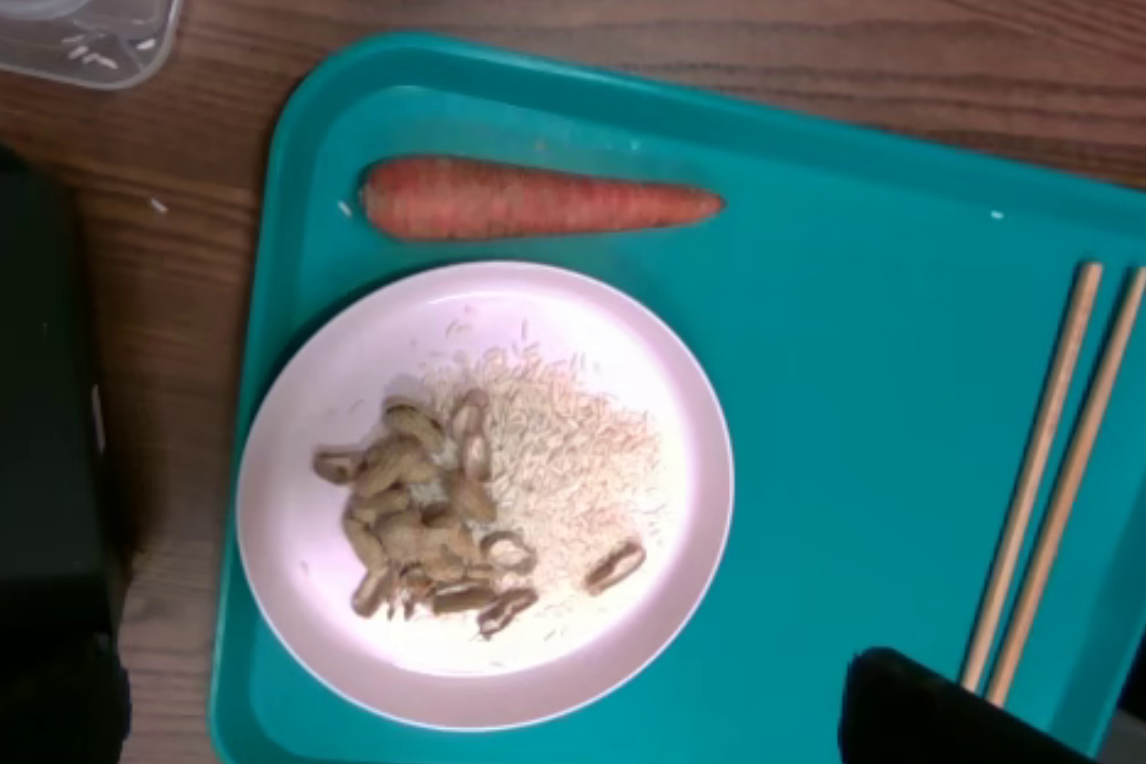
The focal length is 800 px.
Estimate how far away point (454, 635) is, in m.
0.321
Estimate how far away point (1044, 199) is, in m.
0.314
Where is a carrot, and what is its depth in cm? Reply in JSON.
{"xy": [432, 197], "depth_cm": 25.9}
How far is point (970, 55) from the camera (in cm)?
30.1
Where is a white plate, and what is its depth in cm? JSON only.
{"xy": [422, 677], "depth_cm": 32.3}
